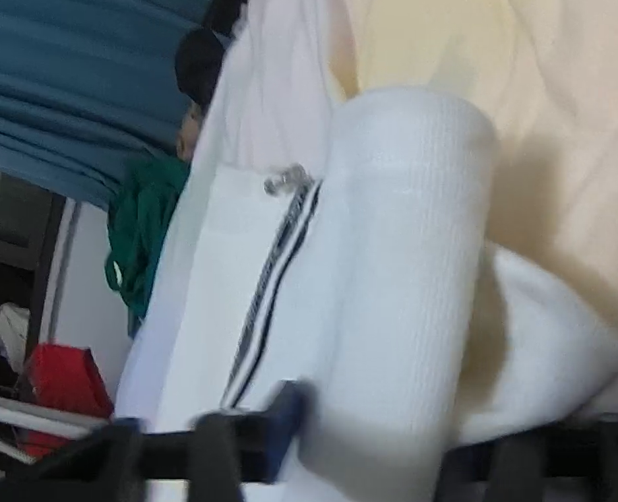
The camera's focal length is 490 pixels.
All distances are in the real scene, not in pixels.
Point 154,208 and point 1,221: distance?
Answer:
0.81 meters
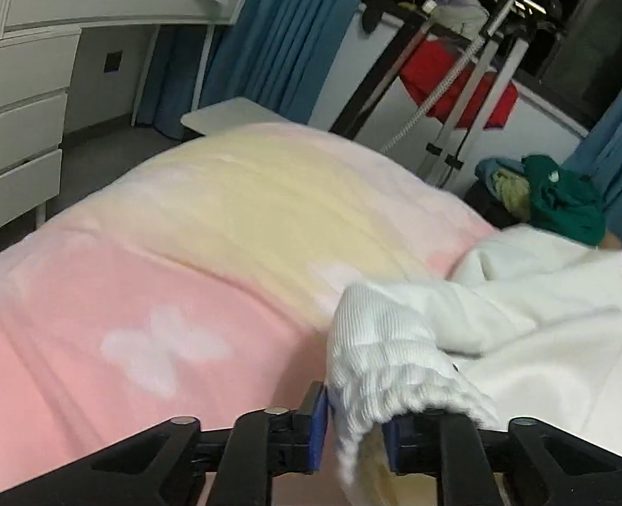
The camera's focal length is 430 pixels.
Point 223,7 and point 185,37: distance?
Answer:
0.34 meters
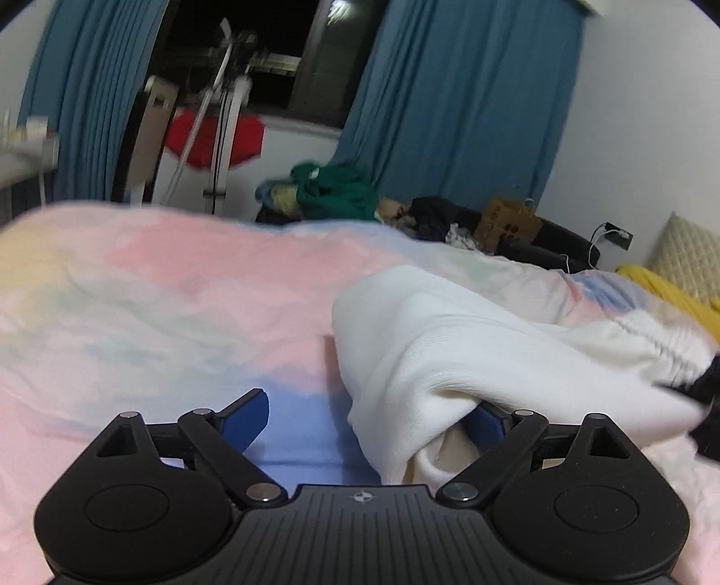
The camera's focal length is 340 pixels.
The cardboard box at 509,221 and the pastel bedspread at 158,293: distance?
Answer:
1.92 meters
